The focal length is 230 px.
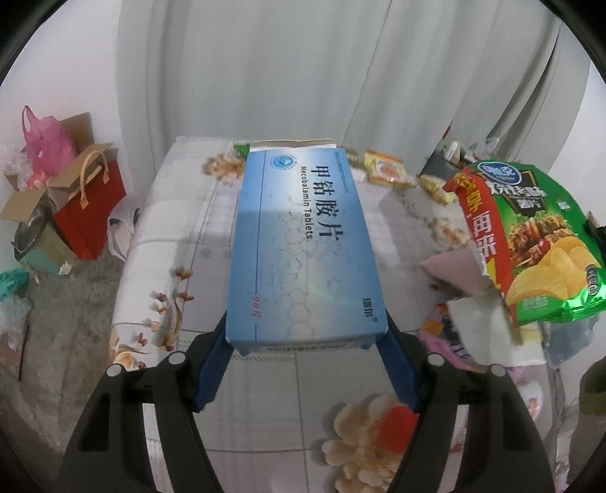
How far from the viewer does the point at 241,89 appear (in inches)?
28.16

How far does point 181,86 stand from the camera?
65.7cm

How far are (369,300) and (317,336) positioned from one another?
0.028 m

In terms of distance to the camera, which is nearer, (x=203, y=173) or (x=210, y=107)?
(x=203, y=173)

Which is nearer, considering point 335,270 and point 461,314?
point 335,270

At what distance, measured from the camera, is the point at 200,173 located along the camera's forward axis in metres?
0.315

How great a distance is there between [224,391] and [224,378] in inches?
0.43

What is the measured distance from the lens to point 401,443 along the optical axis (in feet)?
0.463

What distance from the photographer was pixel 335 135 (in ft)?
2.997

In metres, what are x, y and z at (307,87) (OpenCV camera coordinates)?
(0.020, -0.653, 0.737)

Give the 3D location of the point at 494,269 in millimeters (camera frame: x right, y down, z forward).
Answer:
(192, 14, 175)

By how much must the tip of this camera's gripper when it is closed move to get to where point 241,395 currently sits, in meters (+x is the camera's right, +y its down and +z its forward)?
(-0.047, 0.072, 0.021)

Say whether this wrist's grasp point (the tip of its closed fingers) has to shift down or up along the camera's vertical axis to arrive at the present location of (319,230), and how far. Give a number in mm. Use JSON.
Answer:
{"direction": "up", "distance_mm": 47}

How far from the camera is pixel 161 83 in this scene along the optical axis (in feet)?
2.079

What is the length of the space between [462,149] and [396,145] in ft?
1.511

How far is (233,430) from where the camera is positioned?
13.2 centimetres

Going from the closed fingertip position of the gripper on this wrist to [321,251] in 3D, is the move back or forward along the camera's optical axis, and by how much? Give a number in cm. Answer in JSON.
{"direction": "back", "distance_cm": 2.2}

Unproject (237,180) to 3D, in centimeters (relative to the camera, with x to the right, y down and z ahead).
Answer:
(-9.5, -10.9, 31.8)

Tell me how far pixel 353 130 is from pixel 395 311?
2.902ft

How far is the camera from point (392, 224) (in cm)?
32.7

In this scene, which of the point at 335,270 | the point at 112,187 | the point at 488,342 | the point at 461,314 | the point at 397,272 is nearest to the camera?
the point at 335,270

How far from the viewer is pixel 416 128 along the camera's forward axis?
0.840 meters

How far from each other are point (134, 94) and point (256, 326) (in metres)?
1.052

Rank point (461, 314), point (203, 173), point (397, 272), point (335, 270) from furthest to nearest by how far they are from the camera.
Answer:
point (203, 173), point (397, 272), point (461, 314), point (335, 270)

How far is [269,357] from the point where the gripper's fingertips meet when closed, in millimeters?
73

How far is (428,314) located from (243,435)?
0.227m

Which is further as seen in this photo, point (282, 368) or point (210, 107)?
point (210, 107)
